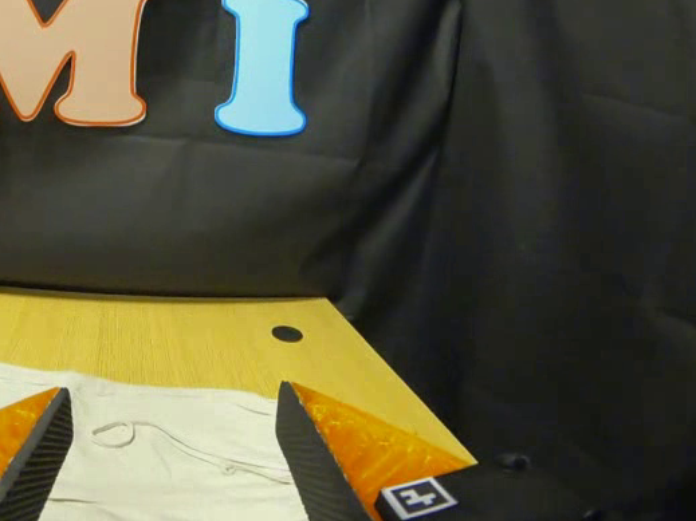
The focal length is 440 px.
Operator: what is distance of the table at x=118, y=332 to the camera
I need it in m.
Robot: 0.655
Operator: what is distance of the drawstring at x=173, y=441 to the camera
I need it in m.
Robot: 0.463
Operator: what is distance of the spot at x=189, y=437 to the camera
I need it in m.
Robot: 0.480
